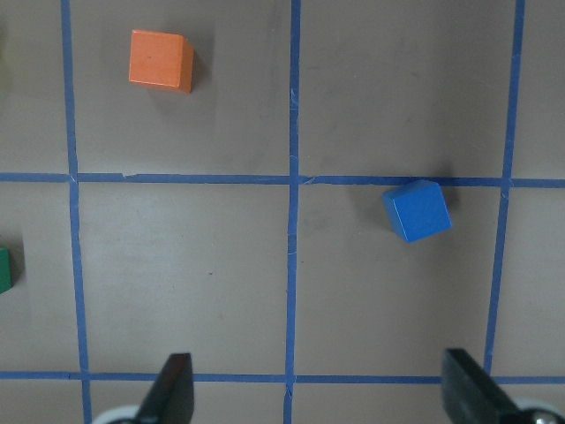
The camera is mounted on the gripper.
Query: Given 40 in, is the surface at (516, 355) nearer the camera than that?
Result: yes
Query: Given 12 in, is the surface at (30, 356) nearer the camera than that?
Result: no
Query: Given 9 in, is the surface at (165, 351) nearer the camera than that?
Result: no
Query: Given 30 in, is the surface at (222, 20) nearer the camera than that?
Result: yes
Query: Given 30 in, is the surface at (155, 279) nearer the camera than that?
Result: yes
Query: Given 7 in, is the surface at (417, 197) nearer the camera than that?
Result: no
